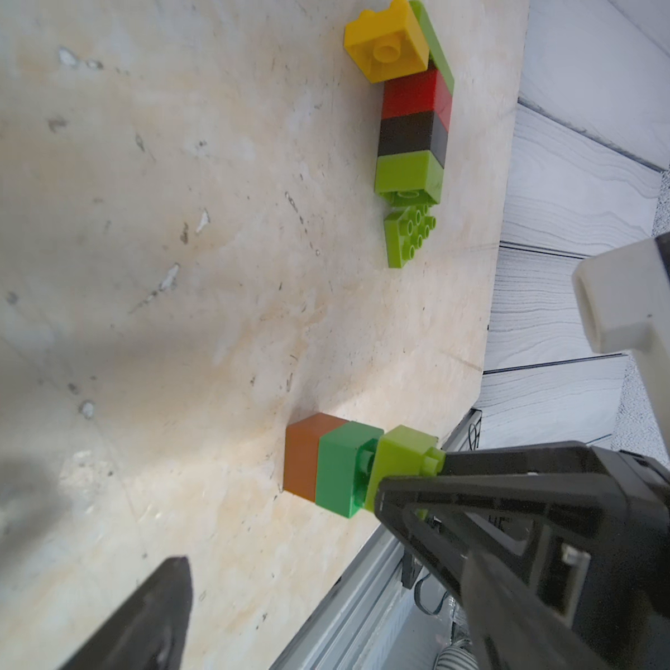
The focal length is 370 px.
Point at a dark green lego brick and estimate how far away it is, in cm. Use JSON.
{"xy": [346, 445], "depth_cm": 16.1}
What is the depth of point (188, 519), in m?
0.135
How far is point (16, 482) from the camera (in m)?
0.087
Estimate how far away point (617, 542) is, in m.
0.099
